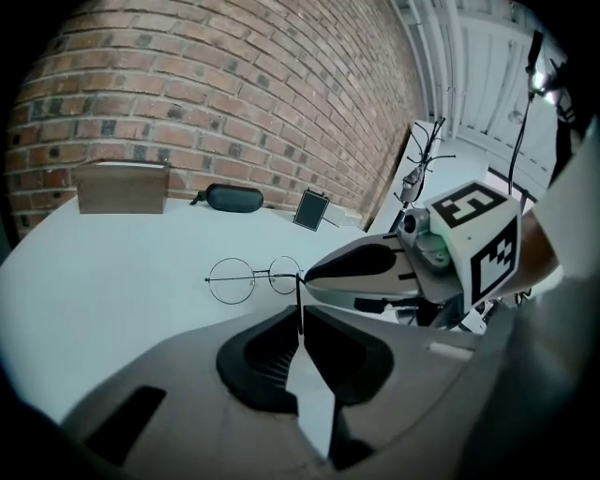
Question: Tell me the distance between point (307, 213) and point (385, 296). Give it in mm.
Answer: 387 mm

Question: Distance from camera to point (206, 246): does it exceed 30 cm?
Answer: no

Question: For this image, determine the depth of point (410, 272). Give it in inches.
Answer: 3.8 in

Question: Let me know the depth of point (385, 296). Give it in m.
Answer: 0.093 m

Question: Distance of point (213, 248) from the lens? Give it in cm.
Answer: 21.6 cm

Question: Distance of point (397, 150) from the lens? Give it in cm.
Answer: 107.4 cm

